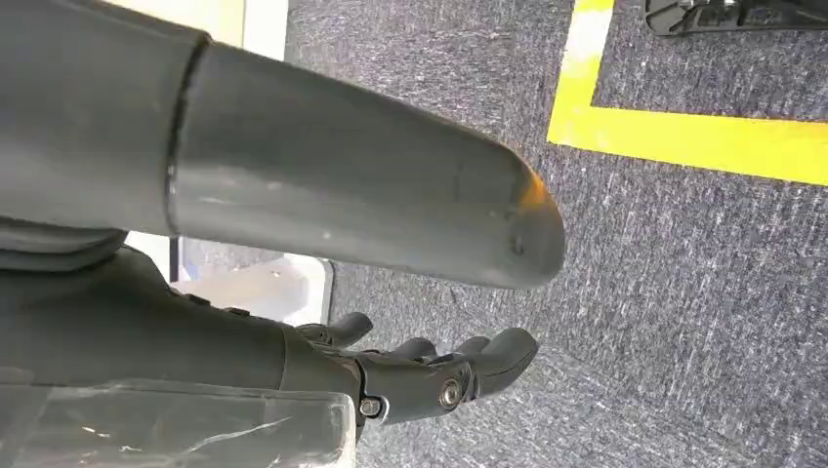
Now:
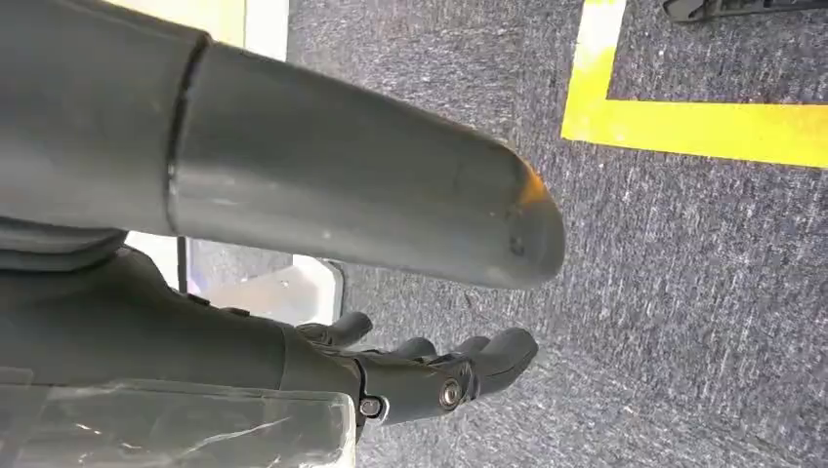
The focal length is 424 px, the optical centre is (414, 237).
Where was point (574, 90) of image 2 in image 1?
[561, 95]
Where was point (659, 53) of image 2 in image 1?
[641, 64]
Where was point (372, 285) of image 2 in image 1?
[361, 278]
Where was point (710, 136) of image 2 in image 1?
[685, 145]
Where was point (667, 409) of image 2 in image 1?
[636, 406]
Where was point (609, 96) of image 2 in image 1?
[594, 103]
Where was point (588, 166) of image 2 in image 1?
[571, 169]
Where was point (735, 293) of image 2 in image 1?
[703, 297]
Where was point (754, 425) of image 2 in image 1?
[715, 421]
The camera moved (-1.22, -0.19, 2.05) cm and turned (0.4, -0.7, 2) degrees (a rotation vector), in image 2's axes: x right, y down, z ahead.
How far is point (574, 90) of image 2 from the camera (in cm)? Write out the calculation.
Match in image 1: (561, 95)
Lens distortion: small
Without the rotation = (561, 95) rotated by (-0.4, 0.7, -2) degrees = (561, 93)
Parallax in x = 561 - 574 = -13 px
Pixels from centre = 561 - 414 = 147 px
Depth = (focal length × move right - pixels from centre × move ahead) / parallax = (424 × (-1.22) - 147 × 2.05) / (-13) = (-517.28 - 301.35) / (-13) = -818.63 / (-13) = 63.0 cm
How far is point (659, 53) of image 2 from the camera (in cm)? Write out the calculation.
Match in image 1: (641, 64)
Lens distortion: small
Without the rotation = (641, 64) rotated by (-0.4, 0.7, -2) degrees = (641, 58)
Parallax in x = 641 - 659 = -18 px
Pixels from centre = 641 - 414 = 227 px
Depth = (focal length × move right - pixels from centre × move ahead) / parallax = (424 × (-1.22) - 227 × 2.05) / (-18) = (-517.28 - 465.35) / (-18) = -982.63 / (-18) = 54.6 cm
